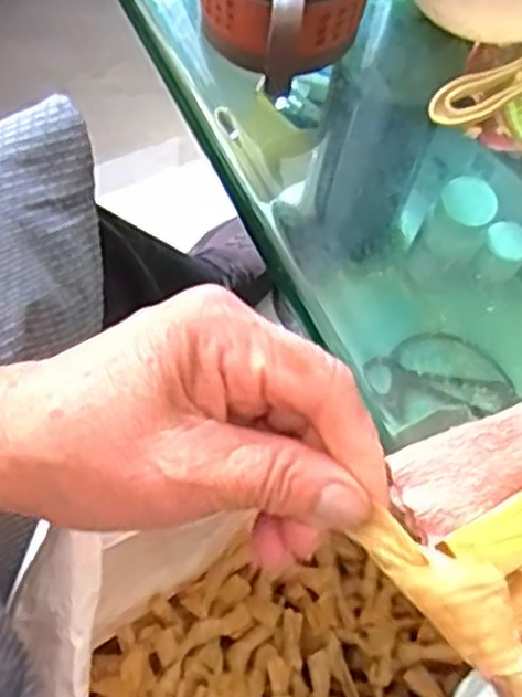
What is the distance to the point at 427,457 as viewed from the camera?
1.319 feet

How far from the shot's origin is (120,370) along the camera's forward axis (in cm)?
24.2

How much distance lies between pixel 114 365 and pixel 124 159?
33.20 inches

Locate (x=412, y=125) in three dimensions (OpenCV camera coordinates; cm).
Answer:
(12.5, -18.5, 72.4)

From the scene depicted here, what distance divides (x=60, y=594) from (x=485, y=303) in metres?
0.448

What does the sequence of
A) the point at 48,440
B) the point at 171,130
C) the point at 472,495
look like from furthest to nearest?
the point at 171,130
the point at 472,495
the point at 48,440

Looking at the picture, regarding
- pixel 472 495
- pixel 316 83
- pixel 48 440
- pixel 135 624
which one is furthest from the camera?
pixel 316 83

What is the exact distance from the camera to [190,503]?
24.1 centimetres

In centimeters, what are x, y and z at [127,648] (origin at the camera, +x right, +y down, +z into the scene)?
(-9.8, 21.8, 65.1)

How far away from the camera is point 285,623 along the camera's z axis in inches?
27.77

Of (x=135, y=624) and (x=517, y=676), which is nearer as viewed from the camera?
(x=517, y=676)

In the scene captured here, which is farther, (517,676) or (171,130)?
(171,130)

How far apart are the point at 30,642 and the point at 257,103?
1.955ft

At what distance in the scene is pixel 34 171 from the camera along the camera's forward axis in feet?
1.519

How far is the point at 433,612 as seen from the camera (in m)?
0.248

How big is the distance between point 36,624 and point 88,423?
0.336 meters

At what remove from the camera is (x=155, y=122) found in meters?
1.041

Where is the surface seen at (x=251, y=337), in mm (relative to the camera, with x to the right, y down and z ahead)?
(-3, -3, 246)

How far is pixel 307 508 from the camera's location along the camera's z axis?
253 millimetres

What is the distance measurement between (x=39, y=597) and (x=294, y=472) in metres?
0.336

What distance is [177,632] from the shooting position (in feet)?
2.225

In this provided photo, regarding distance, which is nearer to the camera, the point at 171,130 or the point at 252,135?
the point at 252,135
